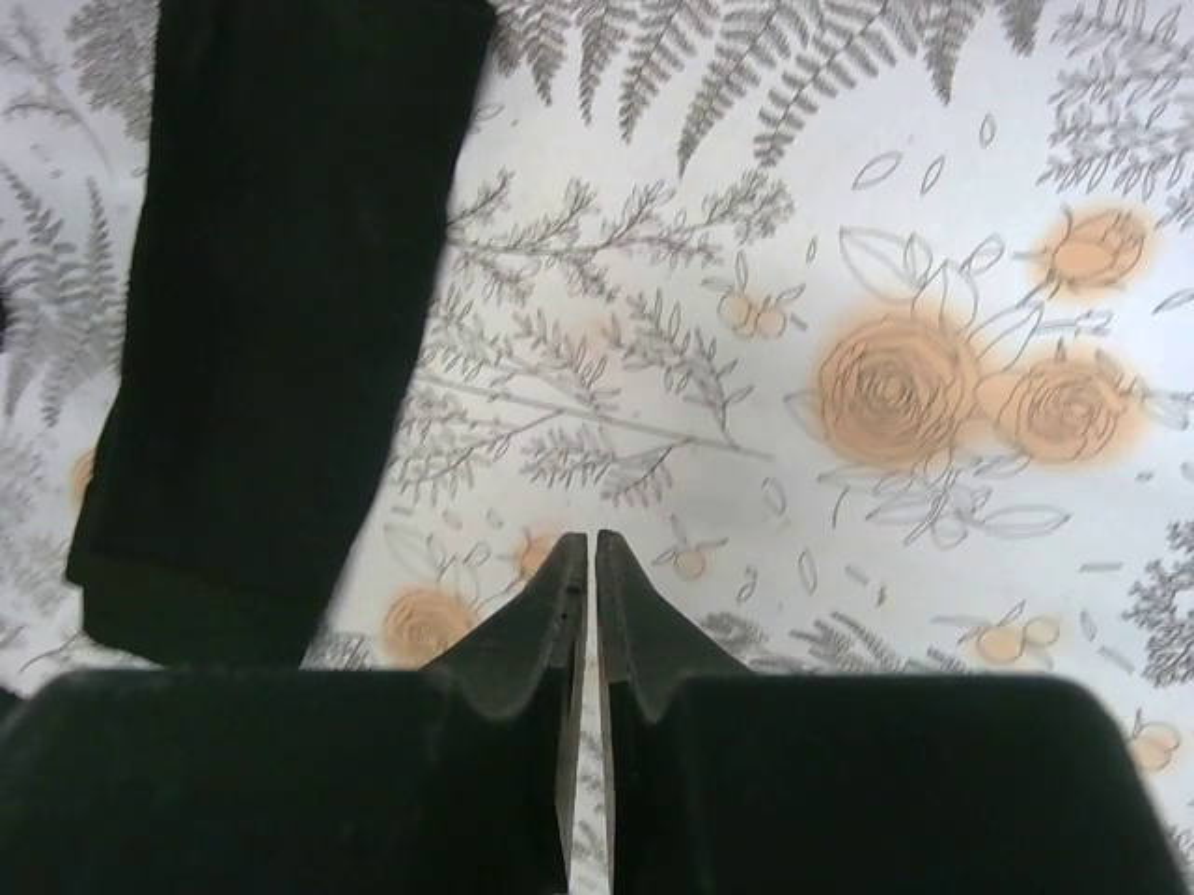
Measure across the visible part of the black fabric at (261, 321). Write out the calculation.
True span ≈ 9.6 cm
Edges: (129, 299), (416, 347)
Span in the image = sqrt((416 - 129)^2 + (347 - 299)^2) = 291 px
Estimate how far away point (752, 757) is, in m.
0.03
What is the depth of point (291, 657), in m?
0.26
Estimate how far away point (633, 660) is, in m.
0.08
